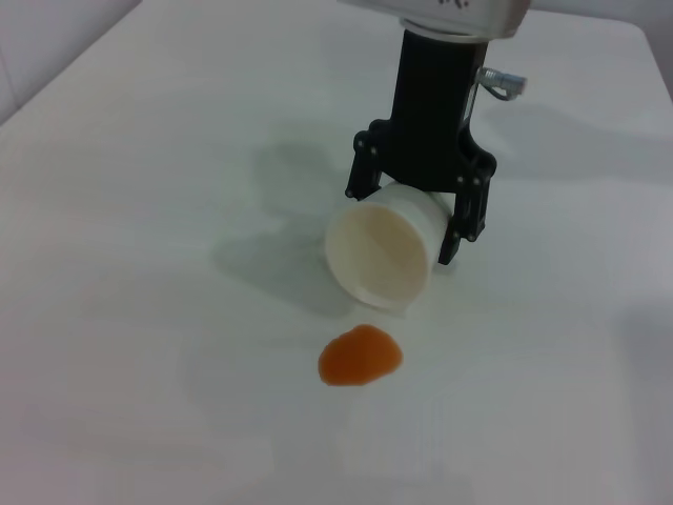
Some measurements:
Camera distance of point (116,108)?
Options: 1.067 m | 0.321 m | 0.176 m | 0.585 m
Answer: 0.585 m
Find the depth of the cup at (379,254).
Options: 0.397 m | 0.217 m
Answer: 0.397 m
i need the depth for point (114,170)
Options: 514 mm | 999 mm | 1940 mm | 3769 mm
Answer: 514 mm
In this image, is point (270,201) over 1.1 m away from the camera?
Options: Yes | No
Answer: No
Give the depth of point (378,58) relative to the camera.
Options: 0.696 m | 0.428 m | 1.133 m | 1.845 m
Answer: 0.696 m
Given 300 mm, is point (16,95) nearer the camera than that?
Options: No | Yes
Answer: No
